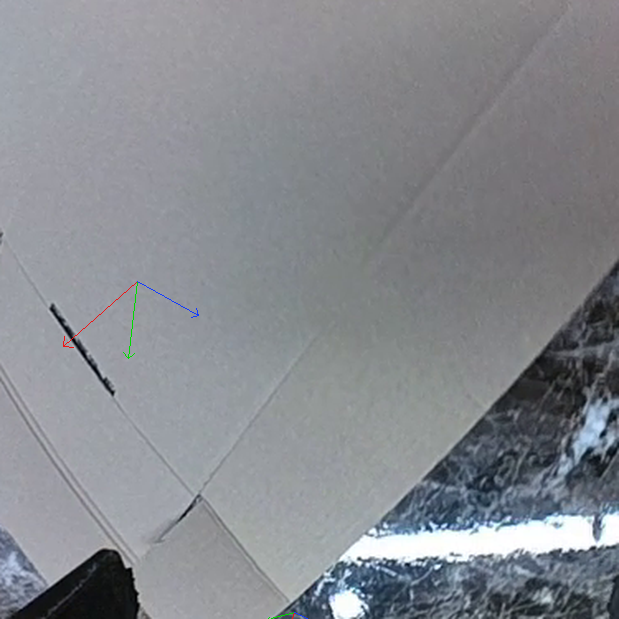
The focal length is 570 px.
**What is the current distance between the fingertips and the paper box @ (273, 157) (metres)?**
0.15 metres

